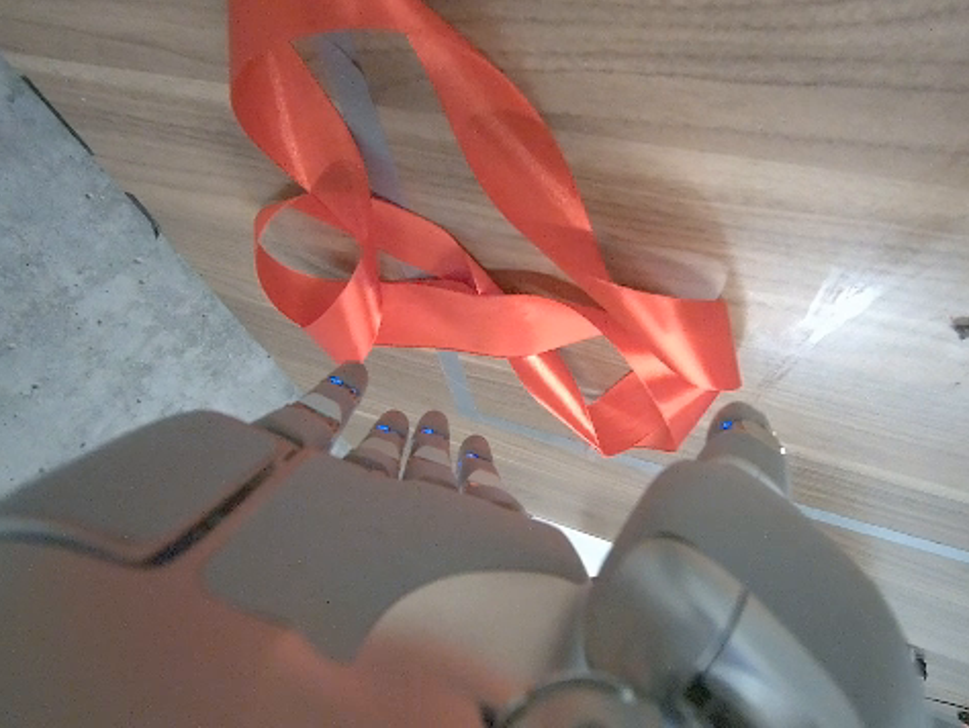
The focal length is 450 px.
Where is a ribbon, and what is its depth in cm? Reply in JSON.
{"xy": [446, 309], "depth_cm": 26.1}
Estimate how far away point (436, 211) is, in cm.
22.7
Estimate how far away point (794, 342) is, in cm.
21.7
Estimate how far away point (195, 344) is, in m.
0.39
